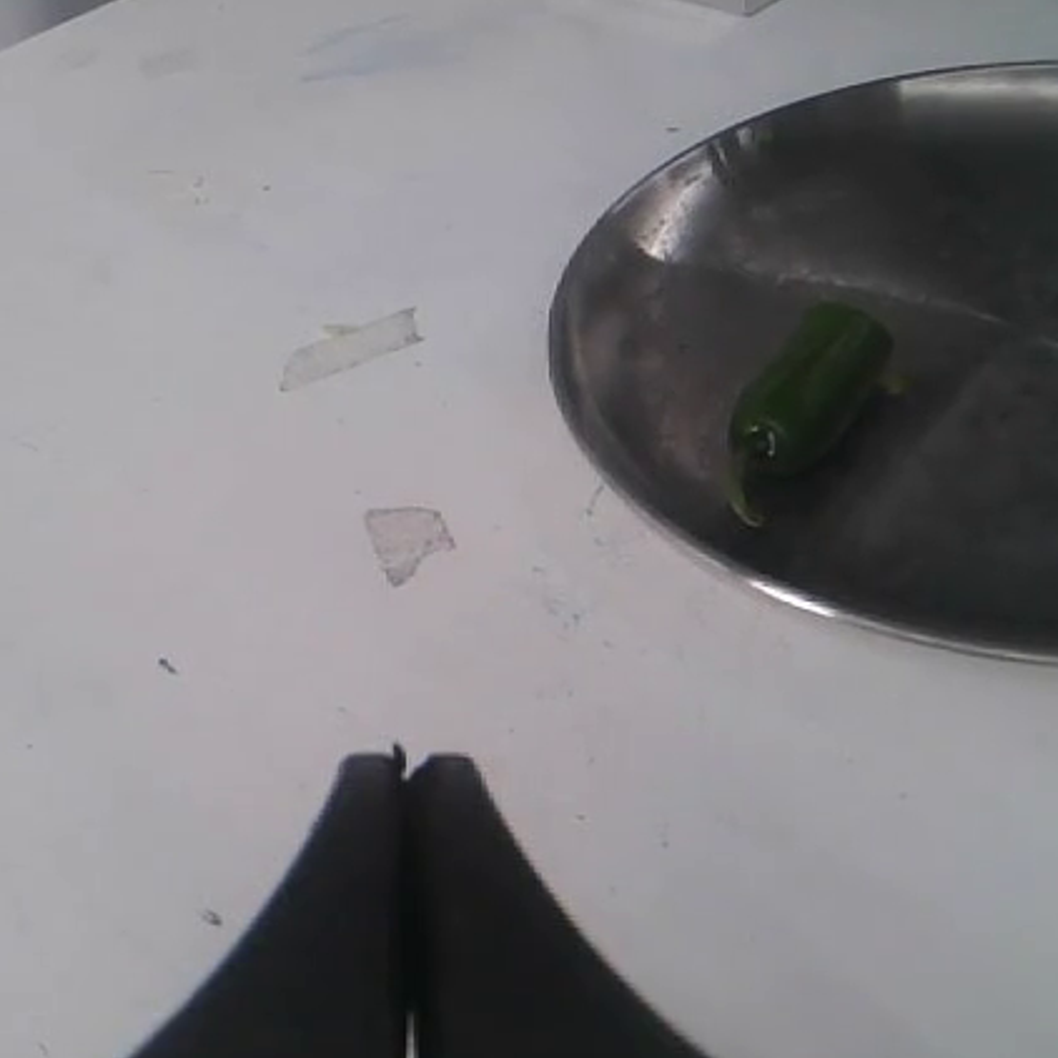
Question: is the vegetable located at (808,392) over 0.5 in wide
Return JSON.
Answer: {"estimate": true}

Question: The vegetable located at (808,392), length end to end in inches? Return JSON.
Answer: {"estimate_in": 2.3}

Question: Could you estimate how far the vegetable located at (808,392) is from the camera in inches? Return JSON.
Answer: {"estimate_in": 12.0}

Question: How far away from the viewer does the plate located at (595,450) sit in inches? Return JSON.
Answer: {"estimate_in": 12.9}

